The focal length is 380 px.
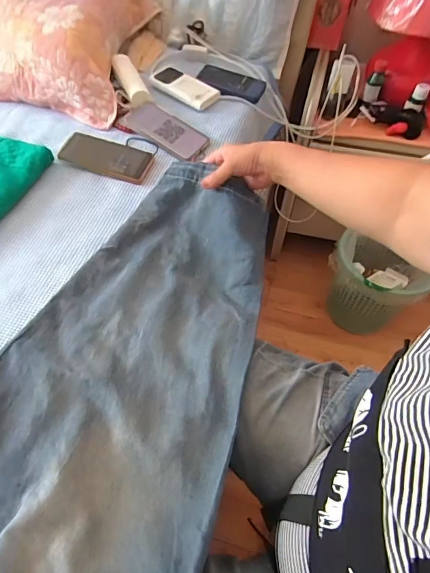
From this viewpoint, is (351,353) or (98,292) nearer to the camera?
(98,292)

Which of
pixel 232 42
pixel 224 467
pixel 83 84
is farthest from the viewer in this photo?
pixel 232 42

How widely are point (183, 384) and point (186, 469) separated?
107 mm

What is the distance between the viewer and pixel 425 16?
912 millimetres

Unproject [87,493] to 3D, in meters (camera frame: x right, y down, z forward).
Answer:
(-0.142, 0.231, 0.387)

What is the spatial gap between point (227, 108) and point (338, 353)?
2.228 feet

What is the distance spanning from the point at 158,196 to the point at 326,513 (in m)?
0.523

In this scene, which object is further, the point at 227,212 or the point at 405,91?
the point at 405,91

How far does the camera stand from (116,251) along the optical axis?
2.007 ft

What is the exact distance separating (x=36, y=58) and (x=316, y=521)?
90.1 centimetres

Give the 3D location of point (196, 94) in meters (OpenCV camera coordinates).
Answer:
(-0.043, -0.379, 0.862)

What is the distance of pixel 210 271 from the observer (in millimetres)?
620

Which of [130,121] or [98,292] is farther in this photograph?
[130,121]

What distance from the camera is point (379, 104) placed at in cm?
104.1

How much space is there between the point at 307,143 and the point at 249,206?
45.1 cm

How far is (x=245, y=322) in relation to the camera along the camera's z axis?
1.782 ft

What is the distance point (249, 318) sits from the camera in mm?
552

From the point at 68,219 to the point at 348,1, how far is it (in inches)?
37.44

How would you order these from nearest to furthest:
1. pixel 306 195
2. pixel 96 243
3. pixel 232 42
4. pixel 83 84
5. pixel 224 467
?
1. pixel 224 467
2. pixel 306 195
3. pixel 96 243
4. pixel 83 84
5. pixel 232 42

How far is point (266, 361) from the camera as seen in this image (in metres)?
0.511

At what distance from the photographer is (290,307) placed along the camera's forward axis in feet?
3.880

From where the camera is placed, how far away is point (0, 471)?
390mm

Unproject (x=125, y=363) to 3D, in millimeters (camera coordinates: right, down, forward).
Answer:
(-120, 105, 495)
